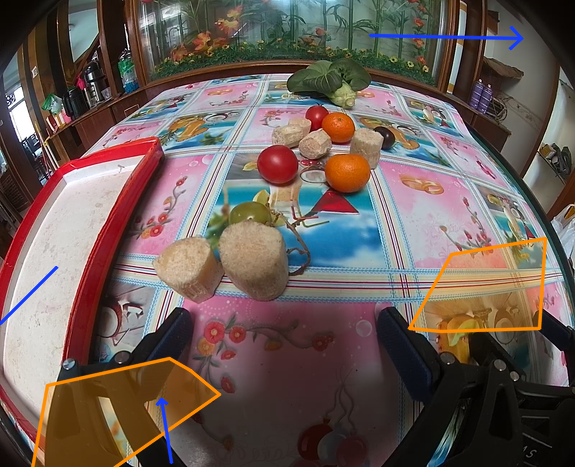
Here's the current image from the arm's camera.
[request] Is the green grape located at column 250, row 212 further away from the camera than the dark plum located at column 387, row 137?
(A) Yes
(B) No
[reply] (B) No
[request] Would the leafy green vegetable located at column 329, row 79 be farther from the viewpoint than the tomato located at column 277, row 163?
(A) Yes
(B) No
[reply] (A) Yes
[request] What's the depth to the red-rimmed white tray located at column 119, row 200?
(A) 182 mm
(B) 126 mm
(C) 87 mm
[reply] (B) 126 mm
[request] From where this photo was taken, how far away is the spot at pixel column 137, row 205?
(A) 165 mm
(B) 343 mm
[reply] (A) 165 mm
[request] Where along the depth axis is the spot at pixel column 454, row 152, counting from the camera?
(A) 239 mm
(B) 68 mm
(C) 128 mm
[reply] (A) 239 mm
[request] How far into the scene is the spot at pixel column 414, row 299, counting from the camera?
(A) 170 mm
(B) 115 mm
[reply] (B) 115 mm
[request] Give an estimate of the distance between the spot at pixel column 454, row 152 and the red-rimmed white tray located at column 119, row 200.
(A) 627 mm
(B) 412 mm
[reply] (B) 412 mm
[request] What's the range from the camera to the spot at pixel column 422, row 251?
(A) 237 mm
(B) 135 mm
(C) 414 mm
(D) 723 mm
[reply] (B) 135 mm
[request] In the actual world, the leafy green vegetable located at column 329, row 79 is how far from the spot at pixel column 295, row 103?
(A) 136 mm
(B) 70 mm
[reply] (B) 70 mm
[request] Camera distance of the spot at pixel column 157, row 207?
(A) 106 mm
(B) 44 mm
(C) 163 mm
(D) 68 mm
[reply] (C) 163 mm
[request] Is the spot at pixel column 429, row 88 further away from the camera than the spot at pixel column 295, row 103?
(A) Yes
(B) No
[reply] (A) Yes
